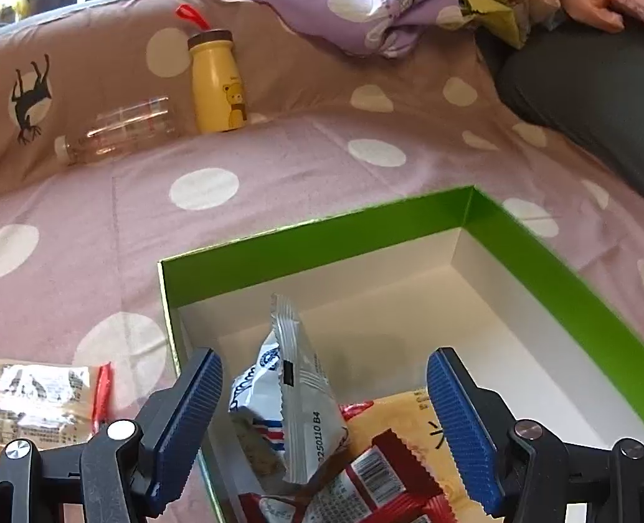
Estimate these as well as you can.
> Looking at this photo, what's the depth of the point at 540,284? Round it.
0.22 m.
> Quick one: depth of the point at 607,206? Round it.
0.45 m.
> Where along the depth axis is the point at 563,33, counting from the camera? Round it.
0.57 m.
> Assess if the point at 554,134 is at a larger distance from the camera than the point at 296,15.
Yes.
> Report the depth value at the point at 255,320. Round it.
0.24 m.
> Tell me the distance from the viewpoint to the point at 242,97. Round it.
0.48 m.
